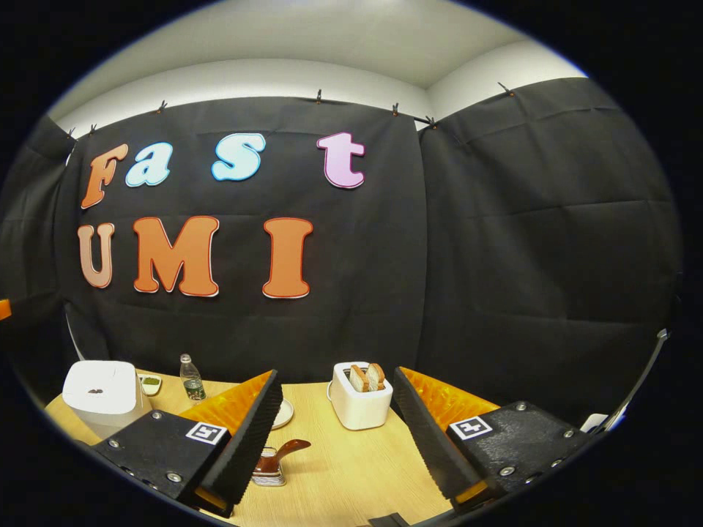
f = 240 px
Need the camera-distance difference: the spot at pixel (373,180) minus the spot at pixel (184,224). Reply in plain English.
=> My estimate is 21.9cm.
How far is the spot at pixel (346,183) from me, looking through this camera? Reply in plain English.
=> It's about 85.5cm away.
From the spot at pixel (154,350), how far is the spot at pixel (236,241)? Reply in plain English.
=> About 63.6cm, straight-line.
Say whether the spot at pixel (355,95) sits closer to the lens than the spot at pixel (154,350) does. (Y/N)
=> N
Quick one: depth of the spot at pixel (168,136)? Reply in plain English.
=> Estimated at 61.0cm.
Quick one: depth of the spot at pixel (236,241)? Reply in plain English.
=> Maybe 74.4cm.
Kindly provide the distance between the spot at pixel (168,136) and the spot at pixel (373,180). Reply in plain English.
=> Roughly 91.3cm.
